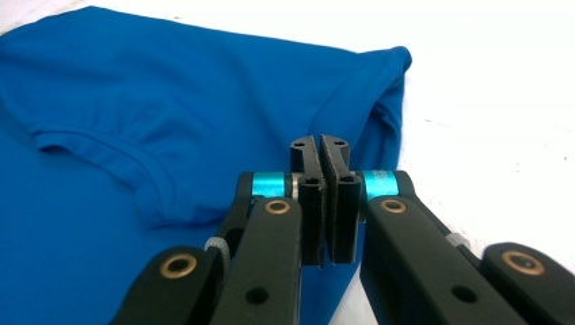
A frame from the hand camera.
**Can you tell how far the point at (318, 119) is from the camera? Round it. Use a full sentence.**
The point at (318, 119) appears at a camera distance of 6 in.

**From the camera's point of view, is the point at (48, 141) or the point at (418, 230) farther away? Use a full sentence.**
Checking the point at (418, 230) against the point at (48, 141), the farther from the camera turns out to be the point at (48, 141).

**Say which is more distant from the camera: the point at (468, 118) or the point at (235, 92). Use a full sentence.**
Out of the point at (468, 118) and the point at (235, 92), the one further from the camera is the point at (235, 92).

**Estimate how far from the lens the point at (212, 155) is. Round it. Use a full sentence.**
From the viewpoint of this photo, the point at (212, 155) is 6 in away.

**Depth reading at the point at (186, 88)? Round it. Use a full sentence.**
The photo places the point at (186, 88) at a depth of 8 in.

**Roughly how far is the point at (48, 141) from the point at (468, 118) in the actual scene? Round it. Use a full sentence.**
The Euclidean distance from the point at (48, 141) to the point at (468, 118) measures 10 in.

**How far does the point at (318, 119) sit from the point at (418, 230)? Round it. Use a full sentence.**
Going straight from the point at (418, 230) to the point at (318, 119) covers 4 in.

